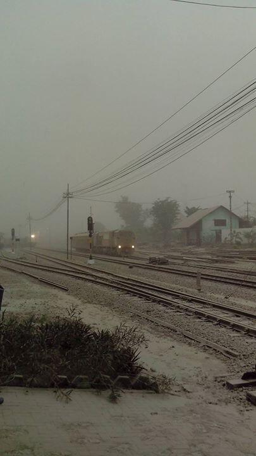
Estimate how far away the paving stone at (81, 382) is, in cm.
495.3
